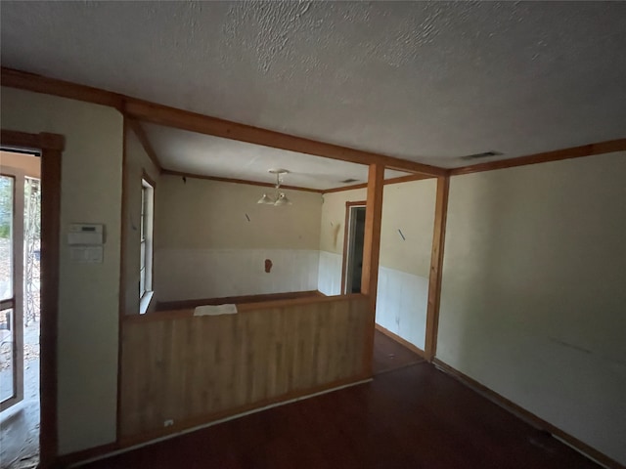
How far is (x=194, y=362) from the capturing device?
6.01ft

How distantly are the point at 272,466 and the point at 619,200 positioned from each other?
2.80 metres

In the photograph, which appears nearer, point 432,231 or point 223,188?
point 432,231

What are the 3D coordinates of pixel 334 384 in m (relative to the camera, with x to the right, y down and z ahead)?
(0.19, 1.36, 2.37)

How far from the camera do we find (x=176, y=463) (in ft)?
5.19

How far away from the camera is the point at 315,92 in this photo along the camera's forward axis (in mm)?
1340

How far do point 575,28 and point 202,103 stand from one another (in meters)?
1.65

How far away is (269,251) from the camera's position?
4852mm

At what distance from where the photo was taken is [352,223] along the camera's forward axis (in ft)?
15.0

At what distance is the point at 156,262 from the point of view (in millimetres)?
3809

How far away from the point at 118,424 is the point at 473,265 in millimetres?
3085

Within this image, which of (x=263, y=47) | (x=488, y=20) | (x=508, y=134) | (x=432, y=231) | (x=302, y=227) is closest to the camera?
(x=488, y=20)

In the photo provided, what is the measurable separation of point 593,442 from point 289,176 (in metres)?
3.82

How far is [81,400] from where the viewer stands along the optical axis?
152cm

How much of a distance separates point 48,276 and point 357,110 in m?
1.95

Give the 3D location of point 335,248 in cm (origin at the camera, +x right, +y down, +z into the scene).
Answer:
(41, 26, 490)

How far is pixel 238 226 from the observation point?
4527 mm

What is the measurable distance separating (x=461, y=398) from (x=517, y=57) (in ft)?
8.58

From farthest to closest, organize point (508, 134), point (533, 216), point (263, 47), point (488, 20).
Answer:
1. point (533, 216)
2. point (508, 134)
3. point (263, 47)
4. point (488, 20)

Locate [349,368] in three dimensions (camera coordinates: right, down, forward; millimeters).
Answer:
(343, 1257, 2455)

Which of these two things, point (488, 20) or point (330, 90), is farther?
point (330, 90)

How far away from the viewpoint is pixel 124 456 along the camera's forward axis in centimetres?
161
